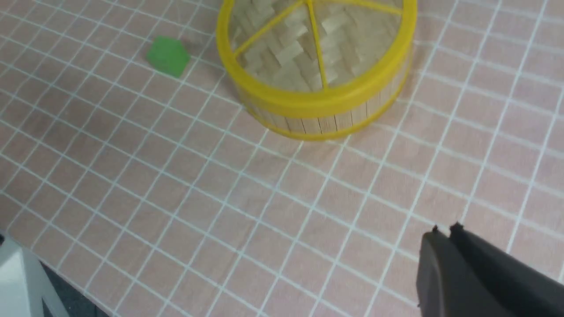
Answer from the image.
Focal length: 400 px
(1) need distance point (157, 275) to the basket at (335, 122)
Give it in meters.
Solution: Estimated: 0.268 m.
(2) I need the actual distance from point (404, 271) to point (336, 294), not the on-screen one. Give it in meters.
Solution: approx 0.073 m
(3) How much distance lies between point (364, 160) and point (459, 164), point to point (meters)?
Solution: About 0.103 m, straight-line.
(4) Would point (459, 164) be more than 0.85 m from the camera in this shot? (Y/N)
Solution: N.
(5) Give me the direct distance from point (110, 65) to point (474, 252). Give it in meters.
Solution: ~0.621 m
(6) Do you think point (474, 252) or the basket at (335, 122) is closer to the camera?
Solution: Should be point (474, 252).
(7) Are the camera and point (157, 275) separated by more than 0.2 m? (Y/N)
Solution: Y.
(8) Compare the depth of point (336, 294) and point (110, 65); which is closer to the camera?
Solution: Point (336, 294) is nearer the lens.
